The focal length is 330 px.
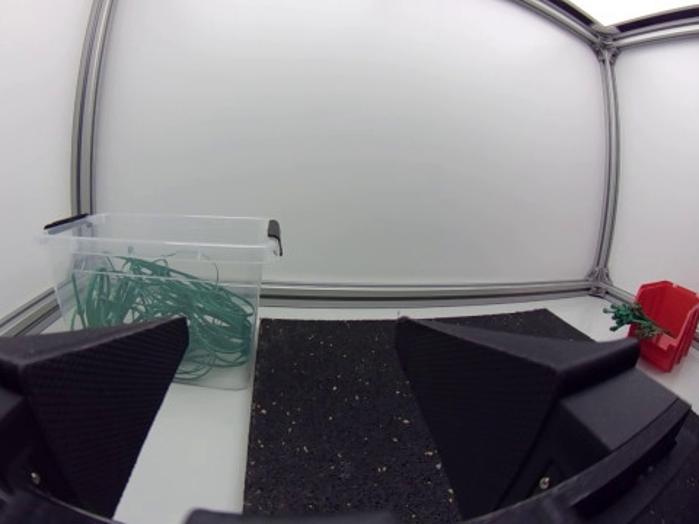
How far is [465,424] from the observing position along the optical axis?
0.234ft

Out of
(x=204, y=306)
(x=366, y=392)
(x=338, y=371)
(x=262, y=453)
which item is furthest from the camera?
(x=338, y=371)

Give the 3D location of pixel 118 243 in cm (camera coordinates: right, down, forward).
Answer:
(-21.5, -1.4, 25.5)

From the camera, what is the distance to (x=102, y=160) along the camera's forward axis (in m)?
0.495

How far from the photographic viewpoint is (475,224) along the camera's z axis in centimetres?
70.2

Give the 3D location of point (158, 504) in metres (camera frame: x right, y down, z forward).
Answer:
(-0.134, 0.194, 0.172)

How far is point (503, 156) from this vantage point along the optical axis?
0.675m

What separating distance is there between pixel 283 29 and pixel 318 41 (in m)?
0.072

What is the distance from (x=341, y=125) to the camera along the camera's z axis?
58.5cm

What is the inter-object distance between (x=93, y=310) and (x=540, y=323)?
28.46 inches

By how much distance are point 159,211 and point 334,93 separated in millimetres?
407

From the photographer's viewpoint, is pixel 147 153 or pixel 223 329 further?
pixel 147 153

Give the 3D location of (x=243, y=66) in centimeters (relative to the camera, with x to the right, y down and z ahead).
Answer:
(-18.4, -36.5, 51.2)

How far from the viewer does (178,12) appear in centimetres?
44.4

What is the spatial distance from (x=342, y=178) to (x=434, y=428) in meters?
0.568

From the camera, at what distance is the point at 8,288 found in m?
0.286

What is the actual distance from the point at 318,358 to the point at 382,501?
0.227 metres

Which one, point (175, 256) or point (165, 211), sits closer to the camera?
point (175, 256)

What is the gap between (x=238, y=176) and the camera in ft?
1.868

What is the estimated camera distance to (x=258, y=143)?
56.1cm

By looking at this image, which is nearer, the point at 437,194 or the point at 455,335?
the point at 455,335

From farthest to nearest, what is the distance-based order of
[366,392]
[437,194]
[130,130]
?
[437,194], [130,130], [366,392]

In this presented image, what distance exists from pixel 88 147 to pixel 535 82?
101.2 centimetres
